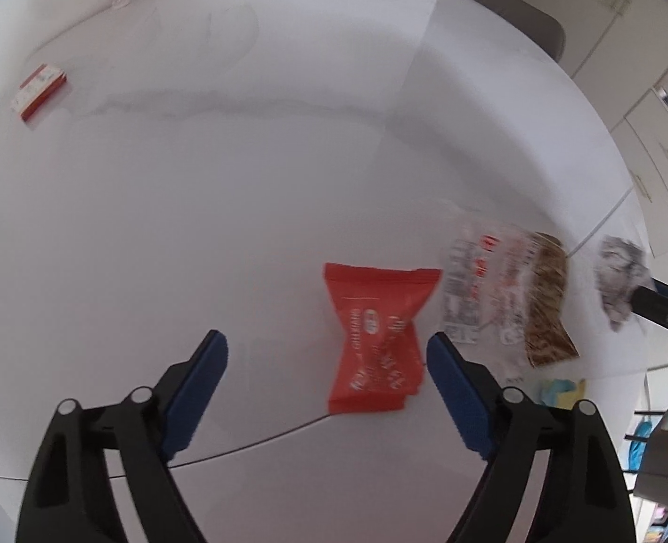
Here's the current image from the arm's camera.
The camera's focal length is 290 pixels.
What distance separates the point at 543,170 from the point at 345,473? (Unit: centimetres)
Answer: approx 29.8 cm
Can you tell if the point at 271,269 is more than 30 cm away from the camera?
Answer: no
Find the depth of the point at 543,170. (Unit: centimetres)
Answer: 21.7 cm, roughly.
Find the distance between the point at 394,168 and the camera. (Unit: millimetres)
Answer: Close to 182 mm.
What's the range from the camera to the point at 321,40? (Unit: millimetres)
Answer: Estimated at 229 mm.
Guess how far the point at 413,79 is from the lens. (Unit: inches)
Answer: The camera is 8.8 in from the point at 413,79.
